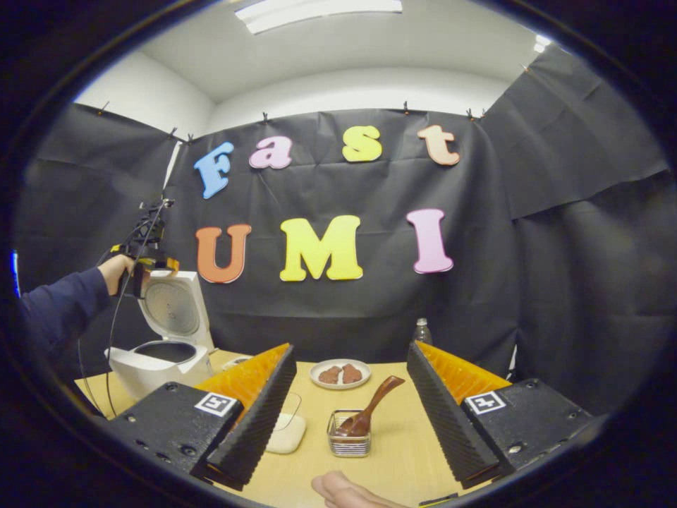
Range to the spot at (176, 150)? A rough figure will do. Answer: 109 centimeters
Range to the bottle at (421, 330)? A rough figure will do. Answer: 63 centimeters
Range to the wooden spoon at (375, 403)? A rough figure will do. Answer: 34 centimeters
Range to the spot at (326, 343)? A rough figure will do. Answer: 89 centimeters
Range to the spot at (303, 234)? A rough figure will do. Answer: 101 centimeters
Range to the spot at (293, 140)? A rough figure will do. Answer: 111 centimeters
